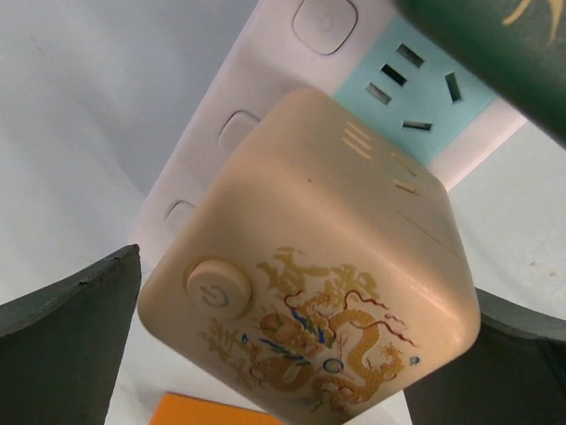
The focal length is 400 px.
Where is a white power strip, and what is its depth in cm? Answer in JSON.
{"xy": [317, 17], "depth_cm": 10.7}
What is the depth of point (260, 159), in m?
0.07
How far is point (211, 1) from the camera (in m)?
0.14
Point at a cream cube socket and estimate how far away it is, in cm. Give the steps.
Position in the image: (306, 295)
Opposite edges: (208, 192), (445, 363)
Size in pixels = sqrt((445 - 208)^2 + (363 - 192)^2) = 292 px
Actual size: about 5.6 cm
Depth = focal length * actual size / size in pixels = 400 * 5.6 / 292 = 7.7 cm
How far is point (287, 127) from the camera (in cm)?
8.4
